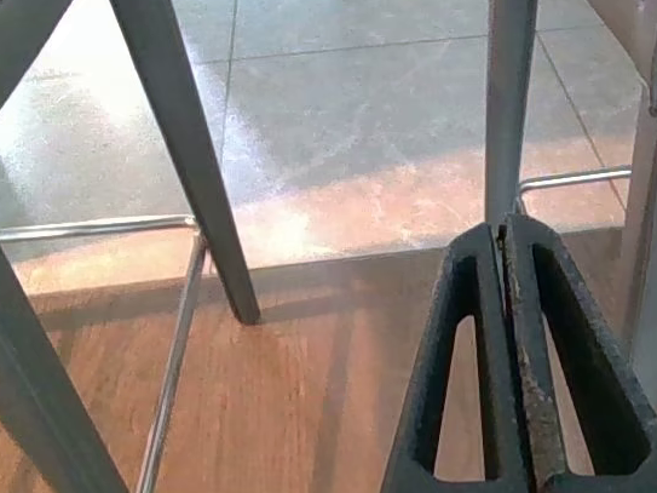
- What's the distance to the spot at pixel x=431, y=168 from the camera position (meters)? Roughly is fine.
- 1.2 meters, roughly.
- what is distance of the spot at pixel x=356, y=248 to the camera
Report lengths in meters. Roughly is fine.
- I'd estimate 1.1 meters.
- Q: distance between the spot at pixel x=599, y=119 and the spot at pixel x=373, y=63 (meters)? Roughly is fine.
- My estimate is 0.5 meters.
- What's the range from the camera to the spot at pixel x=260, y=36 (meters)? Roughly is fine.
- Maybe 1.6 meters.
